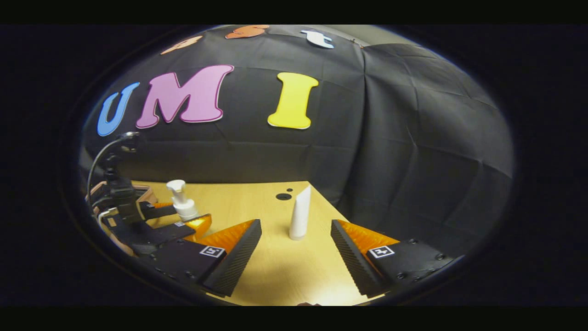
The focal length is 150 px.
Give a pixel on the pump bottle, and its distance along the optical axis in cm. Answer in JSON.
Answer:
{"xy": [183, 202], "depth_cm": 19.5}

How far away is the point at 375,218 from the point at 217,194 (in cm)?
68.9

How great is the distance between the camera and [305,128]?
1.722ft

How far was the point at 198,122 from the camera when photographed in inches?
15.08

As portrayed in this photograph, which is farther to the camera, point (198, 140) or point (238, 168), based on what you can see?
point (238, 168)

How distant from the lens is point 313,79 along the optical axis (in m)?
0.481

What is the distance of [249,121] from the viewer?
0.447m

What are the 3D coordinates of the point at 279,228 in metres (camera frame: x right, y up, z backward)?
(-0.039, -0.163, -0.329)

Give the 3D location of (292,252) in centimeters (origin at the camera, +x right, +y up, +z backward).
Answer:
(-0.4, -19.2, -25.3)

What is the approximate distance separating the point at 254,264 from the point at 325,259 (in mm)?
139

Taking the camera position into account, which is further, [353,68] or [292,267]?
[353,68]

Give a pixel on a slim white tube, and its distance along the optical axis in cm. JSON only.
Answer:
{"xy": [300, 214], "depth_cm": 25.8}

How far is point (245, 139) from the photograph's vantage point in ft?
1.530

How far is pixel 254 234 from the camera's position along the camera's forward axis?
0.121 metres

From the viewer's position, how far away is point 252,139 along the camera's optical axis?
1.552 feet

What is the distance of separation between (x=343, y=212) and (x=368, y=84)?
31.23 inches

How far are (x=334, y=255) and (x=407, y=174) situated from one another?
0.503 metres

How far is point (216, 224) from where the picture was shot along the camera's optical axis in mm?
307

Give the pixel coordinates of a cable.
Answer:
(102, 151)

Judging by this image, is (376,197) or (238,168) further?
(376,197)
